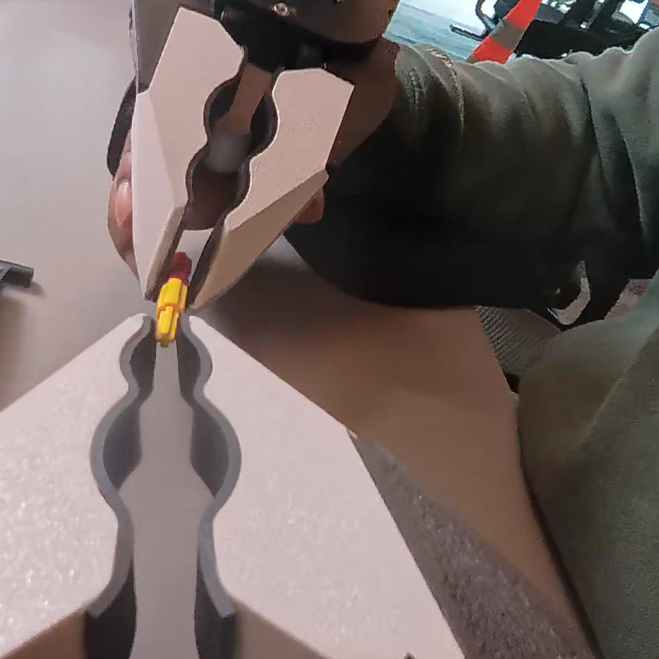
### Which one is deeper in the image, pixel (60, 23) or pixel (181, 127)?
pixel (60, 23)

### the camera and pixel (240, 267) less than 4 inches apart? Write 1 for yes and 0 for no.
0

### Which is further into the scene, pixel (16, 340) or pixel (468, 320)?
pixel (468, 320)

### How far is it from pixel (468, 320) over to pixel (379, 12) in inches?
around 7.3 inches

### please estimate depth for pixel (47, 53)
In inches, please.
around 16.8 inches

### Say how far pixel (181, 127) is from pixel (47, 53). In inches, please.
around 12.8 inches

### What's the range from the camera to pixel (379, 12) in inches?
around 9.5 inches

